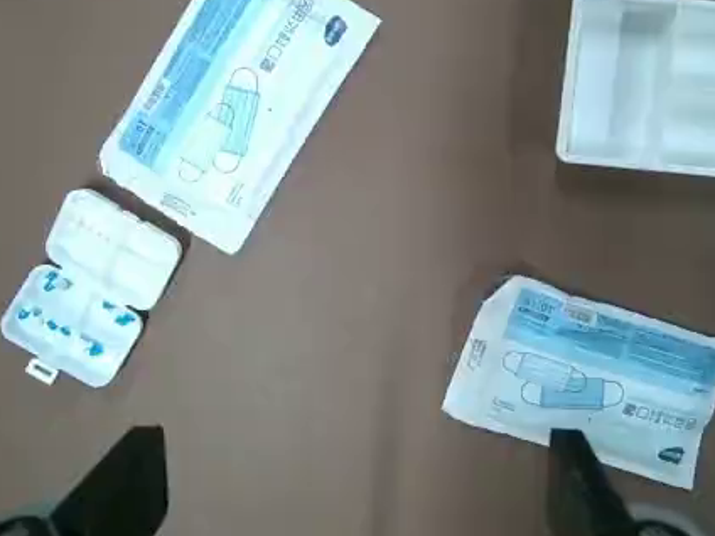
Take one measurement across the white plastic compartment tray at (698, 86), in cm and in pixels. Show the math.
Physical span ≈ 14.5 cm
Opposite edges: (697, 173), (714, 2)
Apparent span = √((714 − 697)² + (173 − 2)²) = 172 px
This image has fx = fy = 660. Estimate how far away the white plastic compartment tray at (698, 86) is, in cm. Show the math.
Depth = focal length × physical span / apparent span = 660 × 14.5 / 172 = 55.6 cm
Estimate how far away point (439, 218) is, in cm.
58.9
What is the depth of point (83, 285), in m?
0.59
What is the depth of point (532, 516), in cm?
61.8
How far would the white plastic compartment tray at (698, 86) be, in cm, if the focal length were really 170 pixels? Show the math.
Depth = focal length × physical span / apparent span = 170 × 14.5 / 172 = 14.3 cm
